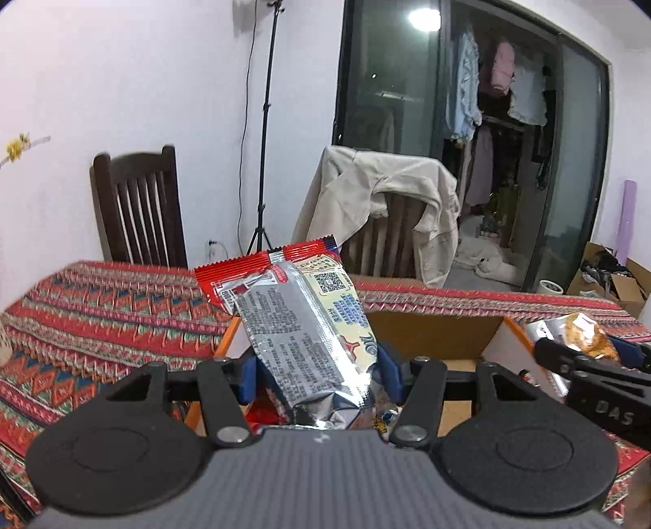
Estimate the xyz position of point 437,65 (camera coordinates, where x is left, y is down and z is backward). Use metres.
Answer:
(-0.717, -1.296, -1.500)

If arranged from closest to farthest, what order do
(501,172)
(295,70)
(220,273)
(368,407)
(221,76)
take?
(368,407) → (220,273) → (221,76) → (295,70) → (501,172)

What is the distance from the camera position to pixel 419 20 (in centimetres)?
140.3

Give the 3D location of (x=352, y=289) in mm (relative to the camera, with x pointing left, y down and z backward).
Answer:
(-16, 10, -166)

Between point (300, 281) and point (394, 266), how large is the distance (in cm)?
98.7

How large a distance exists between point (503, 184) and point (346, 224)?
126.10 inches

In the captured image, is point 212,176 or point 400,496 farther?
point 212,176

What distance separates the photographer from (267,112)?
56.63 inches

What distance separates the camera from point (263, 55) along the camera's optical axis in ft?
4.28

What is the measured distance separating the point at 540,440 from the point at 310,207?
104.8 cm

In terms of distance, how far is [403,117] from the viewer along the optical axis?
1.72 meters

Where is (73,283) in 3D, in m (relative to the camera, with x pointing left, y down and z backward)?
(0.473, 0.024, -0.431)

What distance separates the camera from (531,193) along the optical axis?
9.445 ft

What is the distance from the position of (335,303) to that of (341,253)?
0.96m

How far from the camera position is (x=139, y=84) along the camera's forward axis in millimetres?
637

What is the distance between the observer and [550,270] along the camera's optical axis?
2121mm

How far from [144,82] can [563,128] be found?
8.401 ft

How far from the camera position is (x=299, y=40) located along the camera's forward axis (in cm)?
133.4

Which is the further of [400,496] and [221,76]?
[221,76]

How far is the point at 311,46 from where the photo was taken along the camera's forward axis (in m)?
1.37

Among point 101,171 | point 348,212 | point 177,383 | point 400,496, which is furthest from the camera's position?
point 348,212

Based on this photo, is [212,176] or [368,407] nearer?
[368,407]

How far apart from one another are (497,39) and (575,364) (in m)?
2.94
